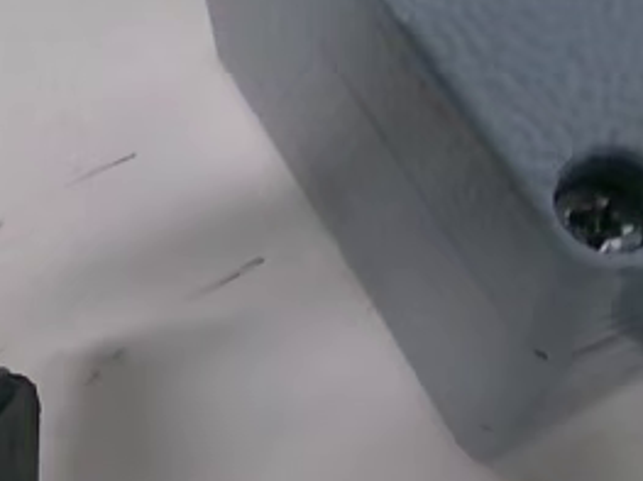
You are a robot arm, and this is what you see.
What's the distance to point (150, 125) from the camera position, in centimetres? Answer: 13.7
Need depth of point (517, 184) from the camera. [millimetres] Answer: 69
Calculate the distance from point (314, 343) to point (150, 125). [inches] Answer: 1.6
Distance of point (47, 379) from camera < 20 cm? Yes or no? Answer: Yes
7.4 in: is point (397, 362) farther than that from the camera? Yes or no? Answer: No
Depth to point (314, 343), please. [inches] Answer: 4.8
